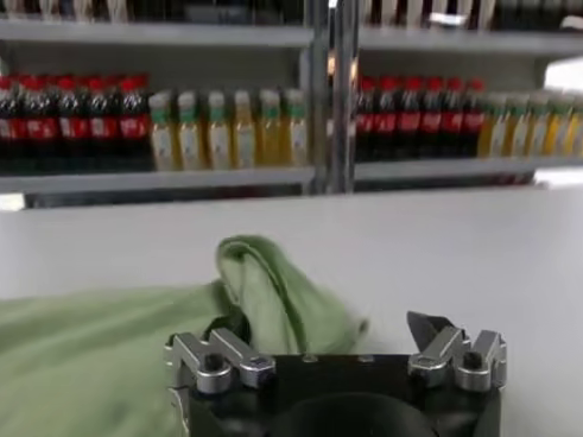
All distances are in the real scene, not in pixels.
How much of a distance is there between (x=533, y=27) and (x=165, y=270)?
1.289m

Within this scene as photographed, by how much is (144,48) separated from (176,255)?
106.9cm

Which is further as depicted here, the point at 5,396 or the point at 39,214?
the point at 39,214

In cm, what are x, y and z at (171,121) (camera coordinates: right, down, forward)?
(-30.9, -24.9, 102.8)

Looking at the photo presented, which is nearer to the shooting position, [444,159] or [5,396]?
[5,396]

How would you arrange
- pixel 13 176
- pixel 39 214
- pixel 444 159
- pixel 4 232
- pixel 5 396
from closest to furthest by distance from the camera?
pixel 5 396
pixel 4 232
pixel 39 214
pixel 13 176
pixel 444 159

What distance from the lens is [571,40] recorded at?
1.121 m

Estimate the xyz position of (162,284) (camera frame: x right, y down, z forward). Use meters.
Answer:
(-0.110, 0.056, 0.338)

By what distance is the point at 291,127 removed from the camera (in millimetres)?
1063

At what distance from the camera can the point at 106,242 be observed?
419mm

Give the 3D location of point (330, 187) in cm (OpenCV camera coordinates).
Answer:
(10.3, -8.1, 101.8)

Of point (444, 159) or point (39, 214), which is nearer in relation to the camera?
point (39, 214)

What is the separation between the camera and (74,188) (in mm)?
1003

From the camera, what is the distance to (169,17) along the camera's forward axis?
3.212 ft

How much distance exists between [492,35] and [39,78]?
3.911ft

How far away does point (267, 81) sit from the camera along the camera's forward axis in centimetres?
134.9

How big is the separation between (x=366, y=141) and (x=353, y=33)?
0.982 ft

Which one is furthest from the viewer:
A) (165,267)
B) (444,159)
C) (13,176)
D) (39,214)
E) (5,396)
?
(444,159)

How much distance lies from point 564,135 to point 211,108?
107.9 cm

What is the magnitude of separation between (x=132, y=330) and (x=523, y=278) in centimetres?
32.5

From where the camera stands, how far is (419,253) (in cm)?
39.0

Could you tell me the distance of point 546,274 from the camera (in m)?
0.347

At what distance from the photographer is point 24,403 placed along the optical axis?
216 millimetres
